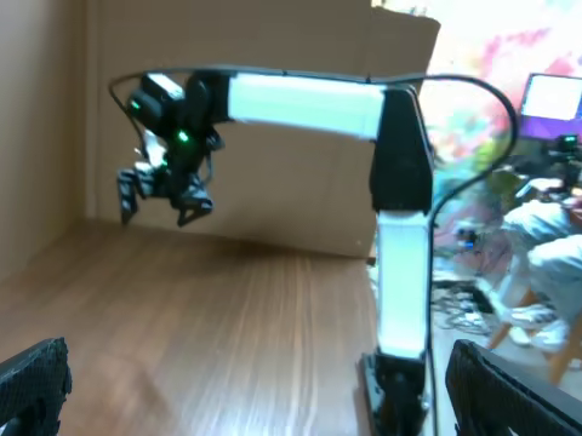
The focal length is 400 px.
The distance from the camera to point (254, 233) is 1.041 m.
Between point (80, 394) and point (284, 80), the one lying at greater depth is point (80, 394).
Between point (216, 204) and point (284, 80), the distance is 0.604 m.
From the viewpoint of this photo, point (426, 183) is 0.421 m away.
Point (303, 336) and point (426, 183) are 0.432 m apart.
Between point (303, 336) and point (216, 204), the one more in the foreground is point (303, 336).
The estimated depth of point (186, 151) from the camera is 0.512 m.
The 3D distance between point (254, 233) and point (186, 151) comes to 0.546 m.
